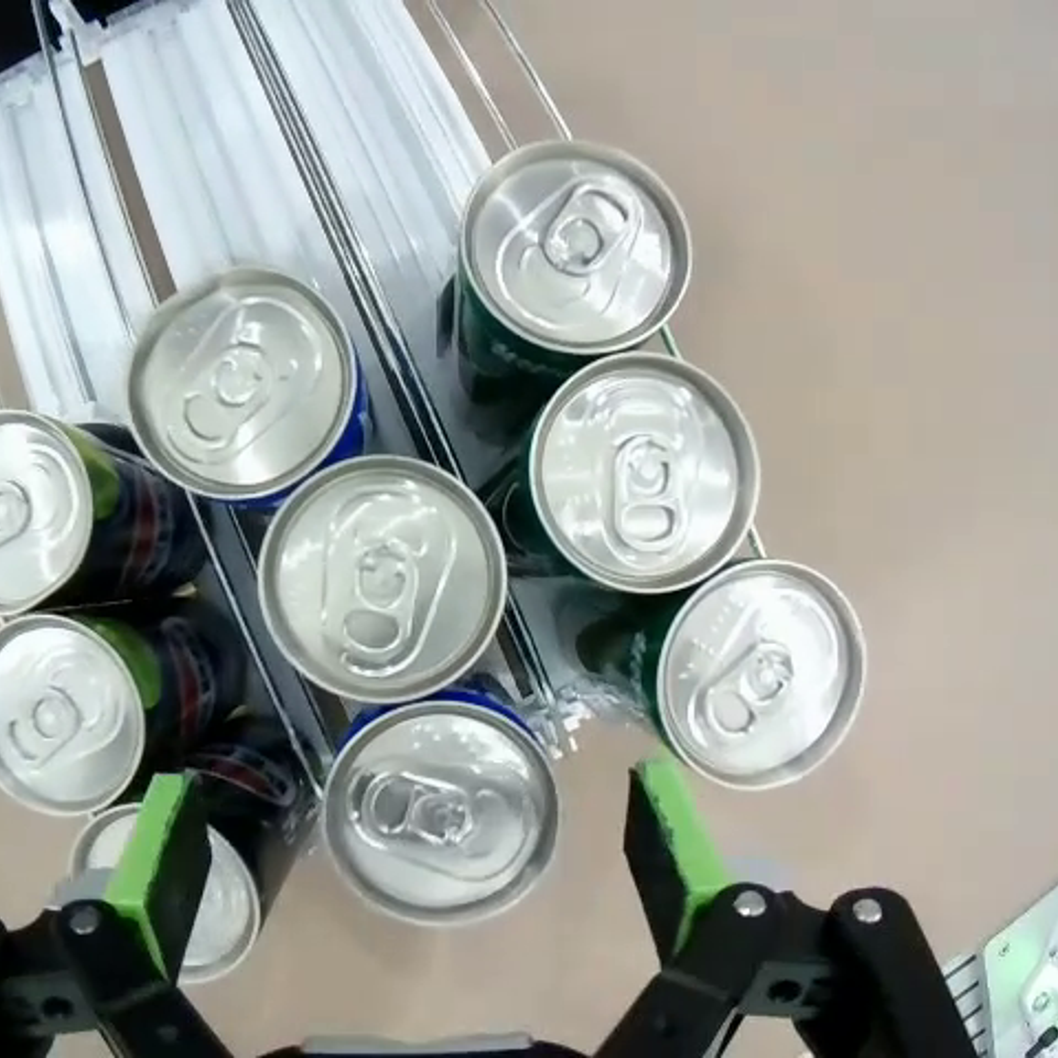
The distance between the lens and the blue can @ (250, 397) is 166 mm.
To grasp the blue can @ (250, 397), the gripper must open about 51 mm.
